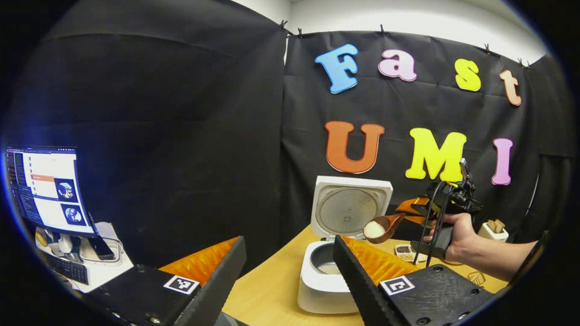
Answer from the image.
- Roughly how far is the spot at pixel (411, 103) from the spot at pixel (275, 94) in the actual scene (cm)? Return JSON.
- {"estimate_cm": 73.3}
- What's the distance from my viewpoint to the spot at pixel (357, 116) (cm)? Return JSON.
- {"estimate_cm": 91.6}
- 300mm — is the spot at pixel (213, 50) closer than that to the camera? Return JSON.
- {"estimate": false}
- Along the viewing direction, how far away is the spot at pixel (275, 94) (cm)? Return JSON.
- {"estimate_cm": 98.7}
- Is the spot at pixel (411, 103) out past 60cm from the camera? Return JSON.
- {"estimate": true}
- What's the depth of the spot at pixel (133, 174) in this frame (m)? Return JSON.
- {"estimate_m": 0.498}
